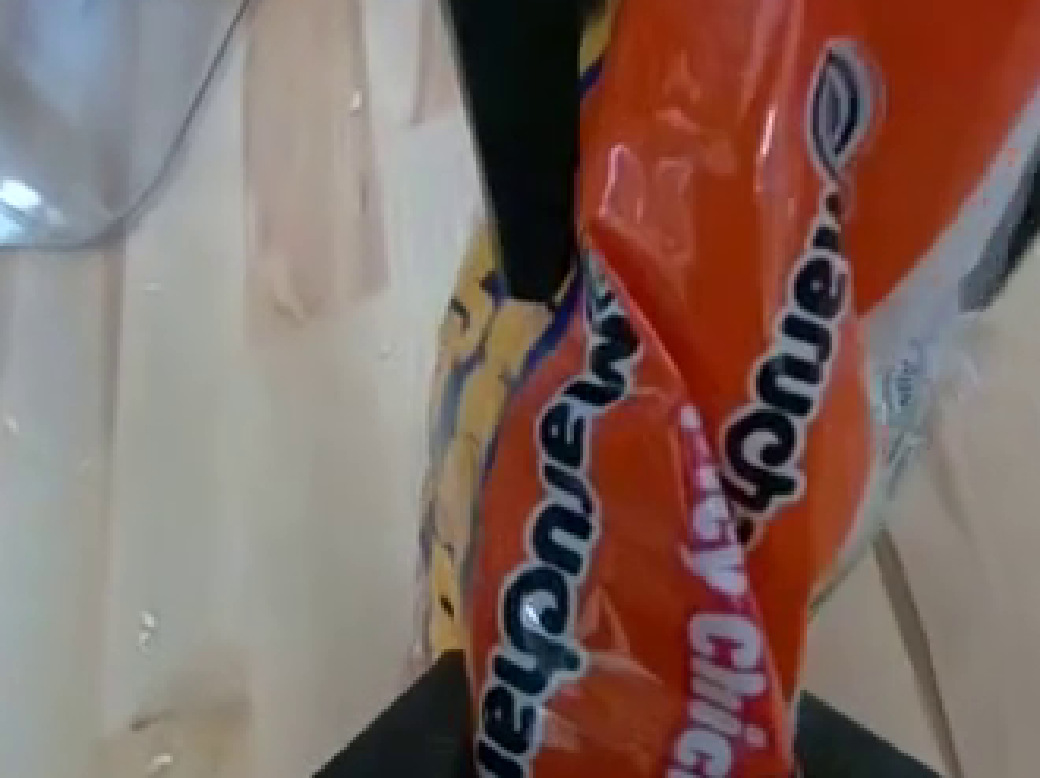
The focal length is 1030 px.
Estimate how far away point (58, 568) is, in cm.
26.3
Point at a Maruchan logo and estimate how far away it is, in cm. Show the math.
Position in the image: (764, 442)
Edge pixels: (743, 540), (865, 57)
Size in the image = √((865 − 743)² + (540 − 57)²) = 498 px
Real size ≈ 3.3 cm
Distance = focal length × real size / size in the image = 1030 × 3.3 / 498 = 6.8 cm
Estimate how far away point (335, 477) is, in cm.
23.4
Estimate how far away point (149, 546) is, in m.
0.252
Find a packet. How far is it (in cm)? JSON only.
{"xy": [679, 411], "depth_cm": 7.0}
